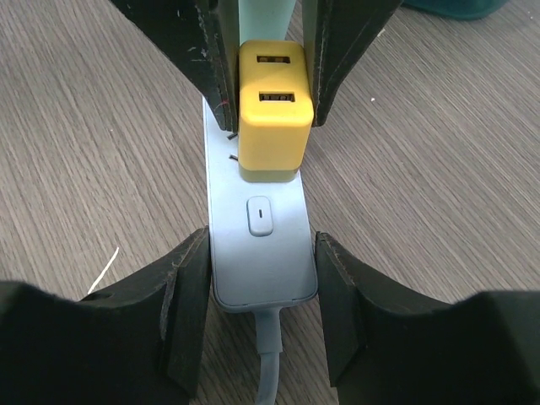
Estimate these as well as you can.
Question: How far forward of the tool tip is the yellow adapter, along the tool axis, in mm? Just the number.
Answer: 15

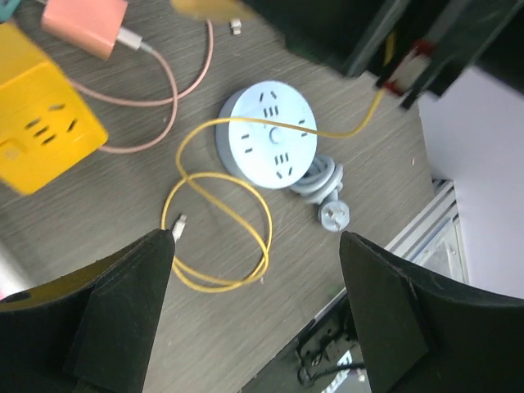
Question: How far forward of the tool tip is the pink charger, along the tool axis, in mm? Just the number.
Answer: 143

